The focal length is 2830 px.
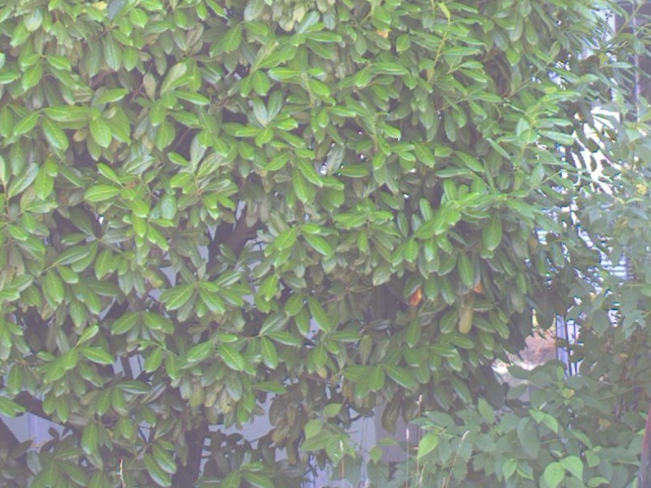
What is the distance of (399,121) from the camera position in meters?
8.44

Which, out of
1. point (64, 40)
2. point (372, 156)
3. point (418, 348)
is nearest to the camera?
point (64, 40)

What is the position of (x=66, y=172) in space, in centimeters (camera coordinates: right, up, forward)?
(-74, 20, 818)

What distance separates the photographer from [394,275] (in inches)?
338

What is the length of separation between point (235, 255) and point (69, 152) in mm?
2140

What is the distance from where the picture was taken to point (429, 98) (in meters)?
8.49

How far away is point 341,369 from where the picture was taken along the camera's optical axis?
8.70 meters

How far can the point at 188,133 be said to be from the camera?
8.22 metres

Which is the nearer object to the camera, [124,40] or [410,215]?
[124,40]

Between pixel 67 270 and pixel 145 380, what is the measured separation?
27.7 inches

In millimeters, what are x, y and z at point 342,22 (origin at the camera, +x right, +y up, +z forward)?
(51, 648, 8334)

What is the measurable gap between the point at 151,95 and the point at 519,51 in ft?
3.88

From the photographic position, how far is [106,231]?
27.5ft

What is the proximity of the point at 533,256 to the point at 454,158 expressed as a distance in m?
0.43

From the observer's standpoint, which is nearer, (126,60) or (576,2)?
(126,60)

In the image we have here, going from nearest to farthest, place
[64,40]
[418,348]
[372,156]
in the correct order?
[64,40]
[372,156]
[418,348]

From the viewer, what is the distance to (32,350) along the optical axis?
8.31 meters

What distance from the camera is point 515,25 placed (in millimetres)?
8768

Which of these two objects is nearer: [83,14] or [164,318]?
[83,14]

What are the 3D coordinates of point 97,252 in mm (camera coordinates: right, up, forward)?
(-689, -27, 8594)

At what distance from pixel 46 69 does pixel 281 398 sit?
4.61 ft

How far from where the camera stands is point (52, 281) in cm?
825

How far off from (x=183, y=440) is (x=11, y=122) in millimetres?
1255
